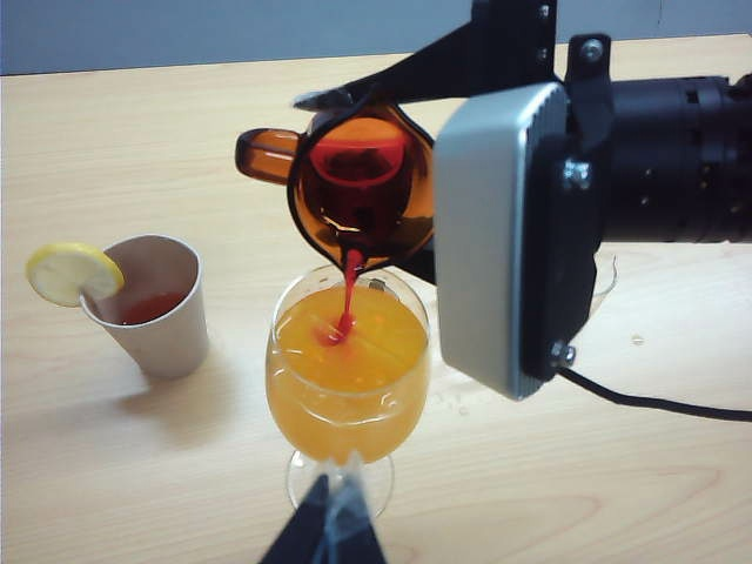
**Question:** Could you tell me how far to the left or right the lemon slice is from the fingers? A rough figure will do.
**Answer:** 19 cm left

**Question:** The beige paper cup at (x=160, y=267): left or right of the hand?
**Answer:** Left

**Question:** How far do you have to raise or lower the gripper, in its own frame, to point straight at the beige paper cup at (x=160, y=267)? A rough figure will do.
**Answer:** 10 cm down

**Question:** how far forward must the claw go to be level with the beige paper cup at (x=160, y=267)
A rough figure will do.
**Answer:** 28 cm

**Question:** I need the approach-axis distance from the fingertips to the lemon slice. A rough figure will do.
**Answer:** 23 cm

